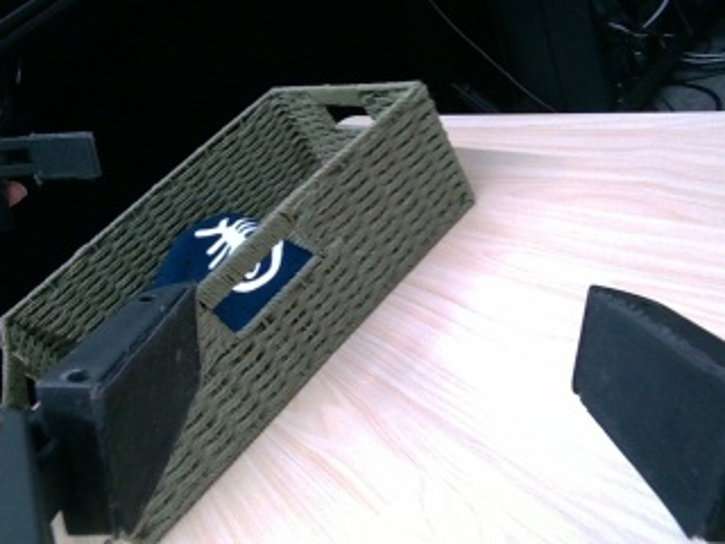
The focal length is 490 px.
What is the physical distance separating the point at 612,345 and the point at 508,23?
4.928 feet

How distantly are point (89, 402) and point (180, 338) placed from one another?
0.023 m

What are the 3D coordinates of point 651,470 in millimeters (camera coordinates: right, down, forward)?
(45, 31, 79)

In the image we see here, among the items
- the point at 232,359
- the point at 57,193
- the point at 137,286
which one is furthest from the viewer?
the point at 57,193

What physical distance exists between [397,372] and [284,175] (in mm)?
342

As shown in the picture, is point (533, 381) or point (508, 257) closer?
point (533, 381)

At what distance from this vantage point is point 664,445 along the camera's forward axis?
7.6 centimetres

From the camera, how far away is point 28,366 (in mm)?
413

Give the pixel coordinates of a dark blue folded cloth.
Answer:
(254, 295)

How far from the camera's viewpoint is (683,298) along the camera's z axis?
29.0 cm

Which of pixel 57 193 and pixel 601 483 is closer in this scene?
pixel 601 483

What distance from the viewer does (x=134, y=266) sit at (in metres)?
0.521

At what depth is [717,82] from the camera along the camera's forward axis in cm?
143.3

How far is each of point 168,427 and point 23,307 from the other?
19.51 inches

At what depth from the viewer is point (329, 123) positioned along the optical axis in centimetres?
53.5

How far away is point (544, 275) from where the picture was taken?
1.141 feet

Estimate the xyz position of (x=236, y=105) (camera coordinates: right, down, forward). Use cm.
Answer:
(-31.0, -40.9, 119.5)

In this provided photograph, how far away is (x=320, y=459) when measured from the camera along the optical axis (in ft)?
1.071
